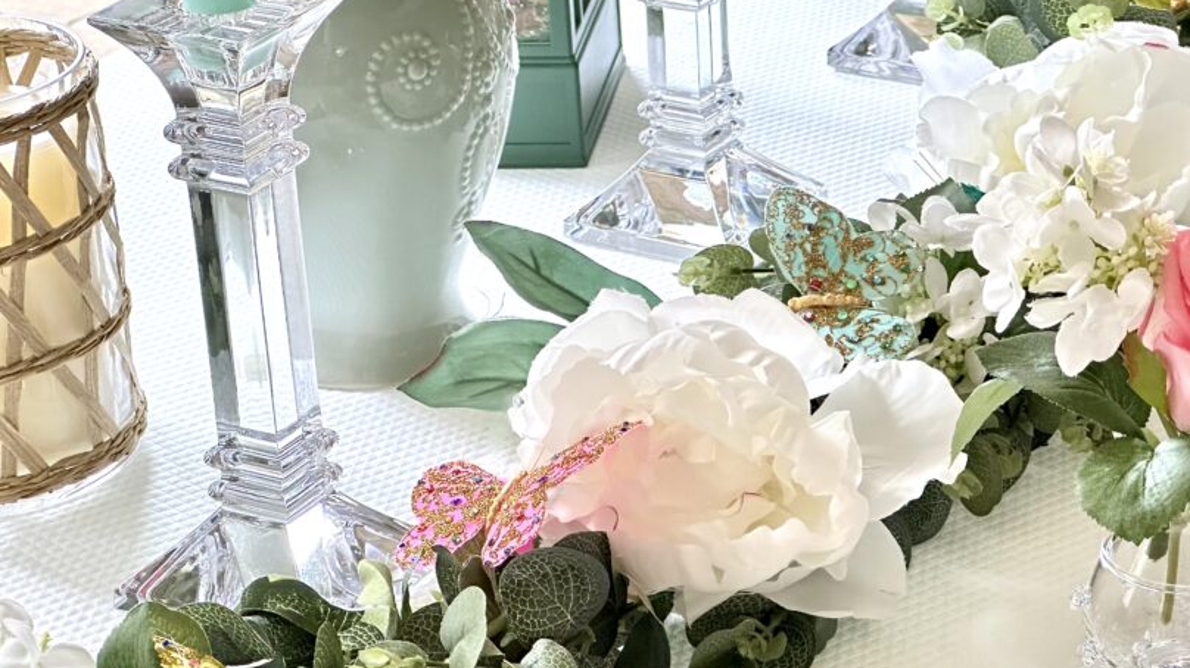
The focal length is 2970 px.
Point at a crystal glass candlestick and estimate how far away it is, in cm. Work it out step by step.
Location: (252, 296)
Edge pixels: (226, 16), (274, 571)
Size in pixels = √((274 - 226)² + (571 - 16)²) = 557 px
True size ≈ 17.4 cm
Distance = focal length × true size / size in pixels = 2970 × 17.4 / 557 = 92.8 cm
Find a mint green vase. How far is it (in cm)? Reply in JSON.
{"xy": [386, 102], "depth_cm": 103.3}
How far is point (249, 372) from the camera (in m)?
0.93
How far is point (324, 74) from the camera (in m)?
1.03
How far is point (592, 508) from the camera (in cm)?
88.8
